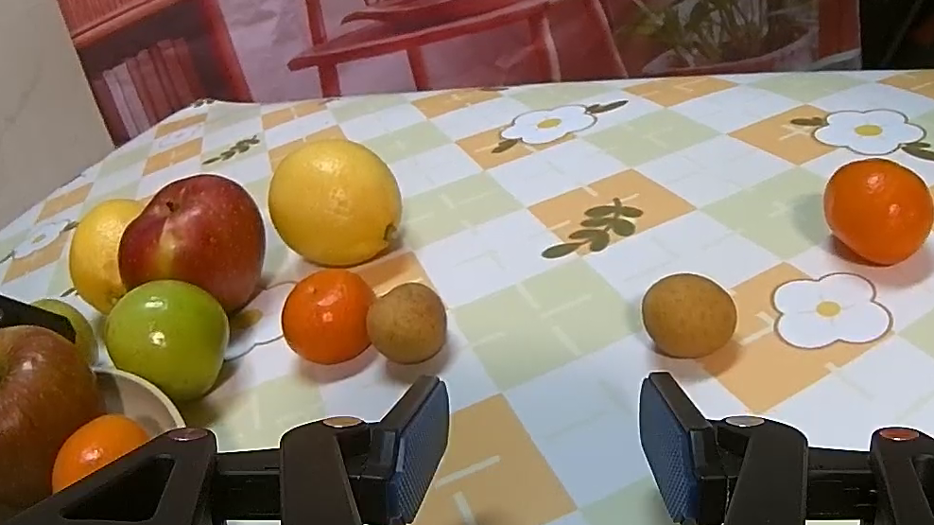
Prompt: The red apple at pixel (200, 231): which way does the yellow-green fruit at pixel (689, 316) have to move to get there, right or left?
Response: left

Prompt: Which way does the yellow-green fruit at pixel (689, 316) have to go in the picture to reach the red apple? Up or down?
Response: up

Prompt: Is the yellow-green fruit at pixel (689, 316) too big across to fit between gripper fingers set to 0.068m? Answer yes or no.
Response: no

